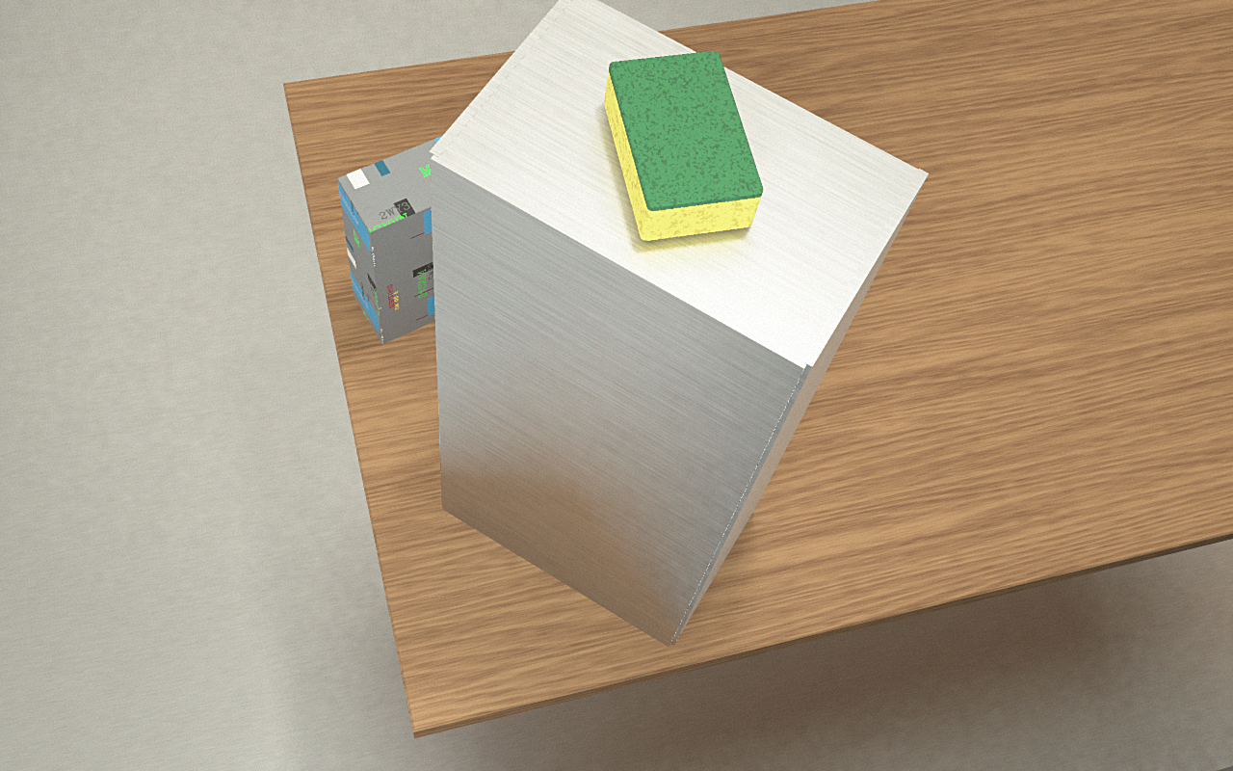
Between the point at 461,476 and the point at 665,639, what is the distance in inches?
9.73

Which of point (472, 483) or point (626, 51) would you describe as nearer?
point (626, 51)

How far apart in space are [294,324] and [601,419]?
56.37 inches

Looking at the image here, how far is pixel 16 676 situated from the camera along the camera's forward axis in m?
1.973

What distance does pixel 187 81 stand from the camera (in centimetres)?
249.2

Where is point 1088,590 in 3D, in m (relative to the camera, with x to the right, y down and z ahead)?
(0.777, 0.337, 2.211)

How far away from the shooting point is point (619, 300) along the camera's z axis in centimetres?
81.9

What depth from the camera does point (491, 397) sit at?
3.402 ft

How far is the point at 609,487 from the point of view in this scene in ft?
3.446

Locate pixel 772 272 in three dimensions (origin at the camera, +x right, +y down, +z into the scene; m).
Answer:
(0.092, -0.067, 0.796)

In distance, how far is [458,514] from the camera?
1.297 meters

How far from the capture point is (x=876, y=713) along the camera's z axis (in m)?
2.080

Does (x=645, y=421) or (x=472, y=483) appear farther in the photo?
(x=472, y=483)

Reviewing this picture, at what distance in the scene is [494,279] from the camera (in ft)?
2.904

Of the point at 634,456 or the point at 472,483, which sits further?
the point at 472,483

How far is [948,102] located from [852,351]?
14.89 inches

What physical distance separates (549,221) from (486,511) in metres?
0.504
